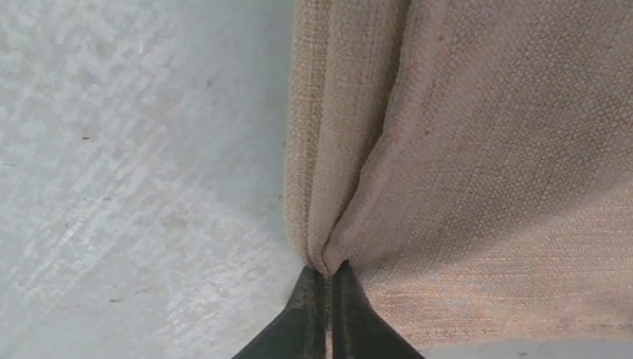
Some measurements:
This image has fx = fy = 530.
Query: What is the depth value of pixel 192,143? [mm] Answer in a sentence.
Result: Pixel 192,143 is at a depth of 115 mm.
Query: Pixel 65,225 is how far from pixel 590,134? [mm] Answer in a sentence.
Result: From pixel 590,134 to pixel 65,225 it is 125 mm.
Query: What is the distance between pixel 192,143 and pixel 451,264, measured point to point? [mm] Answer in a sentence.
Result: The vector from pixel 192,143 to pixel 451,264 has a length of 79 mm.
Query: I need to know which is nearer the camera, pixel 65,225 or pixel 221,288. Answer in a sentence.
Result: Of the two, pixel 65,225 and pixel 221,288, the one nearest the camera is pixel 65,225.
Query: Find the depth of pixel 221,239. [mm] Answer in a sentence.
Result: The camera depth at pixel 221,239 is 136 mm.
